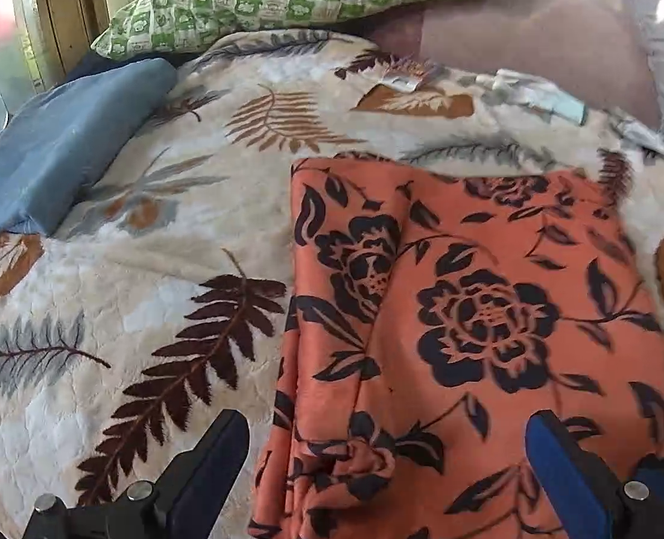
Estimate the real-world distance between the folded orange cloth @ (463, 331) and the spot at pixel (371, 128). approximately 30 cm
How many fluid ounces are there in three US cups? Three US cups contain 24 US fluid ounces.
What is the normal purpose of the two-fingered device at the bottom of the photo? Grasping and holding objects
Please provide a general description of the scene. A folded orange cloth with a dark floral pattern lies on a pale bedspread decorated with leaves and ferns. A folded blue cloth rests to the left, and a green and white patterned item and a few small objects are visible towards the back. The two dark fingers of a gripper appear at the bottom of the view.
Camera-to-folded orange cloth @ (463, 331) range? approximately 17 cm
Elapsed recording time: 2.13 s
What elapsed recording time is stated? 2.13 seconds
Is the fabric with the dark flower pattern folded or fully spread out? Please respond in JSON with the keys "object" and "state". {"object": "fabric with dark flower pattern", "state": "folded"}
